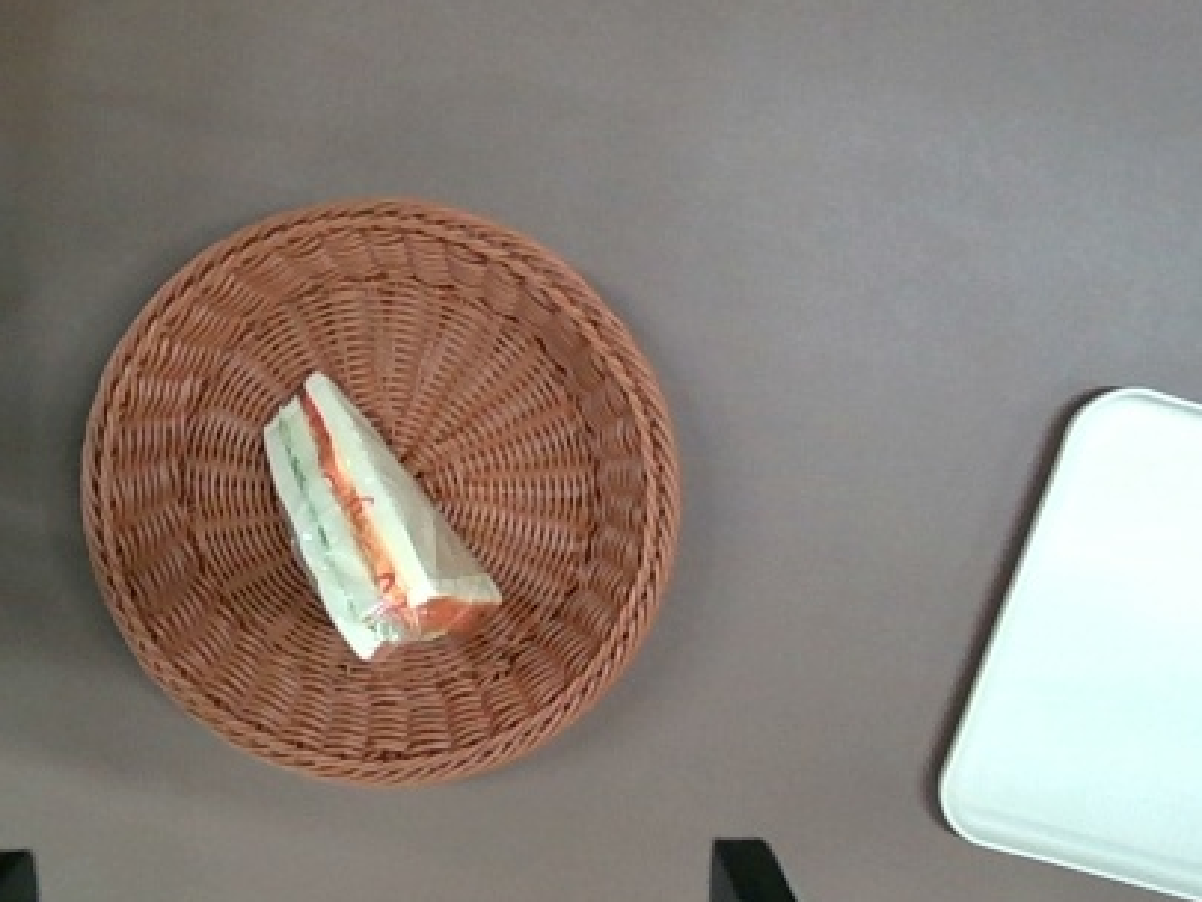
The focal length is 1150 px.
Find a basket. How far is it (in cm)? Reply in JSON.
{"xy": [473, 345], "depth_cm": 59.1}
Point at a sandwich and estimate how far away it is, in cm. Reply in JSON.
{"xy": [393, 574], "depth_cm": 50.4}
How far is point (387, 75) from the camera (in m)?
0.585
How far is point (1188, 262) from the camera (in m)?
0.594
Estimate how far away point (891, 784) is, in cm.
64.6
